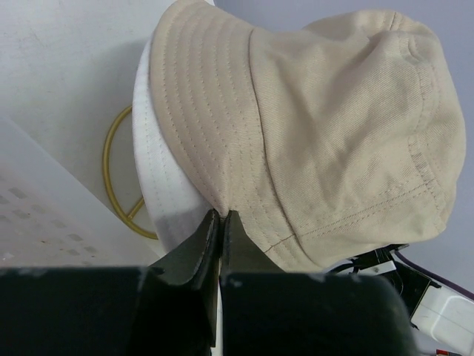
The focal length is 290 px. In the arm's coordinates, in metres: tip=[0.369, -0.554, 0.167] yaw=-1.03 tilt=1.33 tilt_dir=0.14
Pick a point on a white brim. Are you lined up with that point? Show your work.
White brim: at (176, 208)
Going straight down, the gripper lands at: (225, 214)
Offset right in the image ≈ -0.020 m
Offset up in the image ≈ 0.003 m
Image right, in the arm's axes = (cos(yaw), sin(yaw)) = (cos(-1.03), sin(-1.03)) = (0.515, -0.857)
Image up, in the arm's axes = (-sin(yaw), cos(yaw)) = (0.857, 0.515)
Move = offset right · image right + offset up · image up = -0.020 · (0.515, -0.857) + 0.003 · (0.857, 0.515) = (-0.008, 0.019) m
Goal = tip + move = (0.369, -0.554) + (-0.008, 0.019) = (0.361, -0.535) m
Length of the move = √((-0.008)² + 0.019²) = 0.021 m
Lined up (within 0.02 m)? 0.021 ≥ 0.02, so no
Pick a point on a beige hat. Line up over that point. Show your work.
Beige hat: at (321, 130)
Going straight down, the gripper lands at: (225, 214)
Offset right in the image ≈ 0.005 m
Offset up in the image ≈ 0.038 m
Image right, in the arm's axes = (cos(yaw), sin(yaw)) = (cos(-1.03), sin(-1.03)) = (0.515, -0.857)
Image up, in the arm's axes = (-sin(yaw), cos(yaw)) = (0.857, 0.515)
Move = offset right · image right + offset up · image up = 0.005 · (0.515, -0.857) + 0.038 · (0.857, 0.515) = (0.035, 0.015) m
Goal = tip + move = (0.369, -0.554) + (0.035, 0.015) = (0.404, -0.539) m
Length of the move = √(0.035² + 0.015²) = 0.038 m
Lined up to begin with (within 0.02 m)? 0.038 ≥ 0.02, so no
